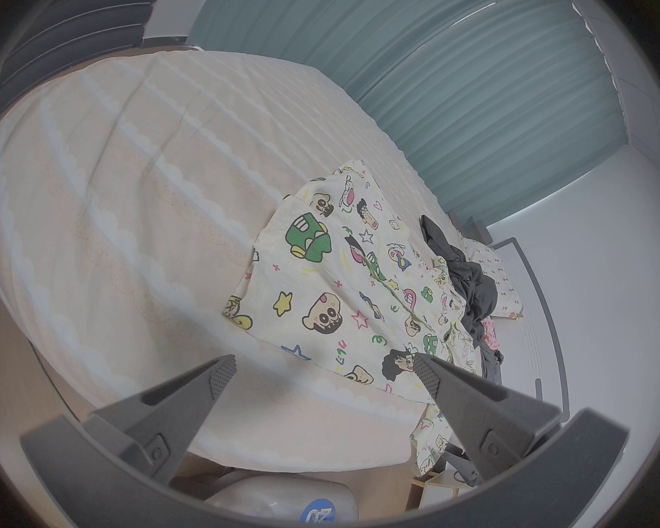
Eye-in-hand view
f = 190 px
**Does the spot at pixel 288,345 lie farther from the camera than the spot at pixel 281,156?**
nope

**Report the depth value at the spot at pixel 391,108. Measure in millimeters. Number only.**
1110

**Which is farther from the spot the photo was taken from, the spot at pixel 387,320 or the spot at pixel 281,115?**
spot at pixel 281,115

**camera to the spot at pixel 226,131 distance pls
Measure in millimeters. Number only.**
198

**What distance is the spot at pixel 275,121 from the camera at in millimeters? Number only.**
283

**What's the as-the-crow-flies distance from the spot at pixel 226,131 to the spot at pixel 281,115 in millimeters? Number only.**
163

